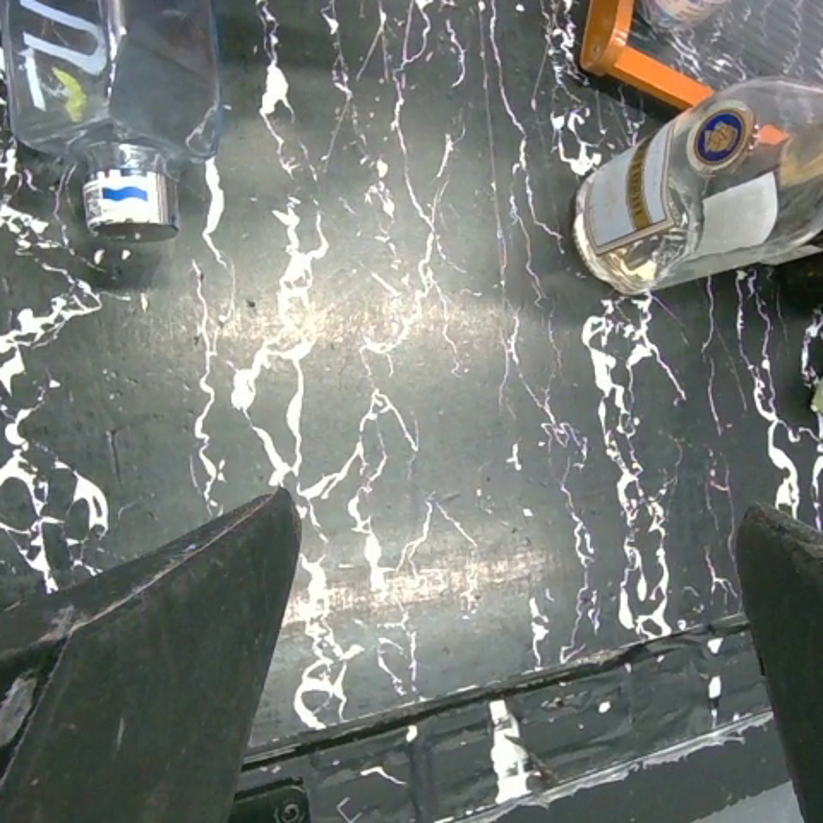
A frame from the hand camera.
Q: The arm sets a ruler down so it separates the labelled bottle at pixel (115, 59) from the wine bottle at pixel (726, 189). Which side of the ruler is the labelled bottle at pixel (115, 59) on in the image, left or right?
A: Left.
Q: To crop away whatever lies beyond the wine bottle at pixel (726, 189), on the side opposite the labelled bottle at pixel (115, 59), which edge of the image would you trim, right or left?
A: Right.
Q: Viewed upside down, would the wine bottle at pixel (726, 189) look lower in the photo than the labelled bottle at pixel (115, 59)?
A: No.
